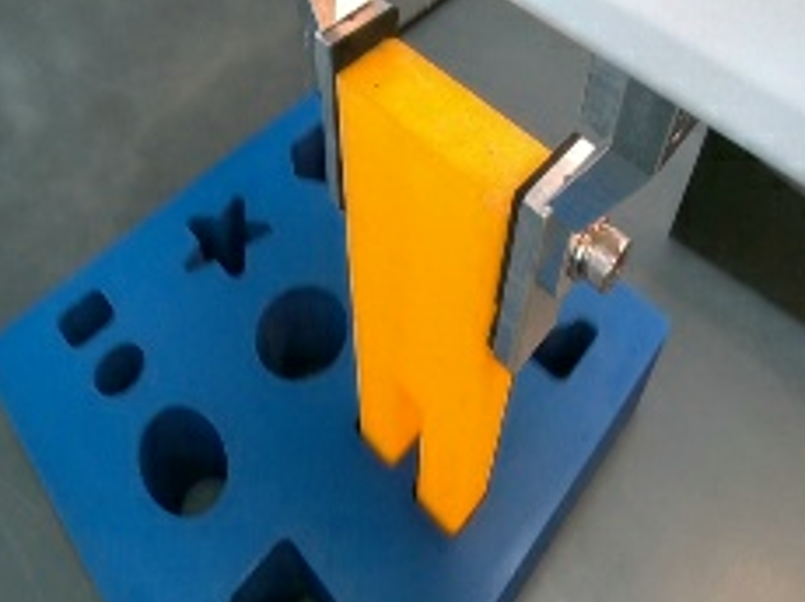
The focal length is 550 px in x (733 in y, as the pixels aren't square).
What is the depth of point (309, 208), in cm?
28.3
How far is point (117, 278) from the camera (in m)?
0.266
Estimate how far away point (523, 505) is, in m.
0.205
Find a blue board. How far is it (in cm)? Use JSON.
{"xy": [204, 355], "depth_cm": 24.3}
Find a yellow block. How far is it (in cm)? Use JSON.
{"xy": [432, 176], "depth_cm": 12.1}
